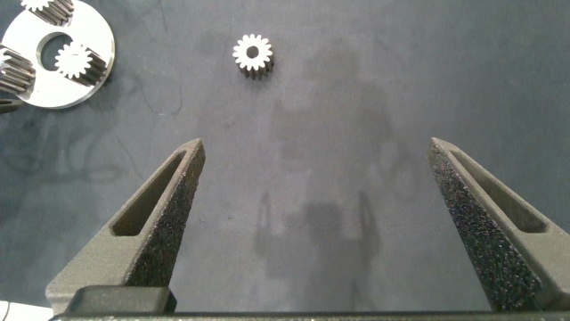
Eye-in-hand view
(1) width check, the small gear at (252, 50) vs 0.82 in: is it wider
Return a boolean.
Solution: True
